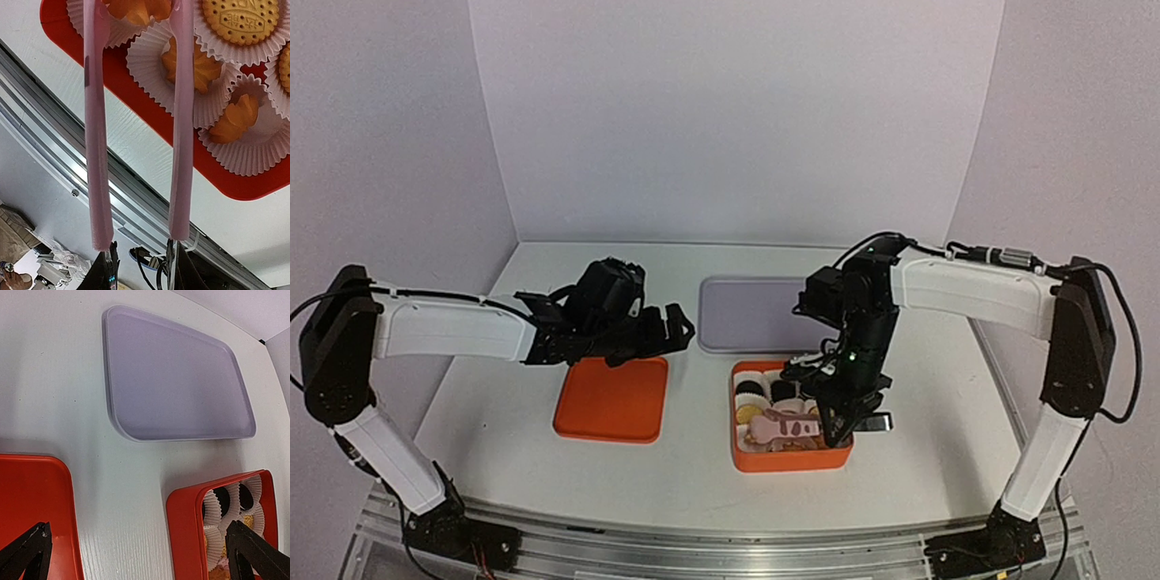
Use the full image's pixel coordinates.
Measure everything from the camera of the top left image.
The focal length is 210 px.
(1) Work out which of point [284, 14] and point [199, 117] is closer to the camera.
Solution: Point [284, 14]
(2) Check whether point [0, 215] lies at a greater depth than the cookies located at [242, 18]. (yes/no)
Solution: Yes
(3) What's the depth of point [213, 70] in this frame? In millimetres, please.
Solution: ~127 mm
(4) Which is farther from the spot the photo was taken from, point [163, 197] or point [197, 157]?
Solution: Point [163, 197]
(5) Estimate the camera's range to point [275, 181]. In millimetres, please.
Solution: ~114 mm
